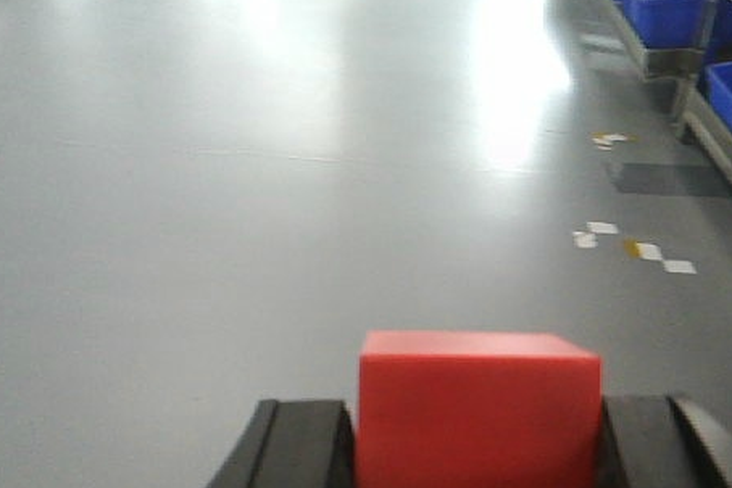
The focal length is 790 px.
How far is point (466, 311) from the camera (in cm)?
168.6
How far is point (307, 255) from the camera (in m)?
1.796
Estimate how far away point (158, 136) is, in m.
2.175
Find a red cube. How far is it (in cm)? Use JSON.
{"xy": [478, 422], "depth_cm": 10.3}
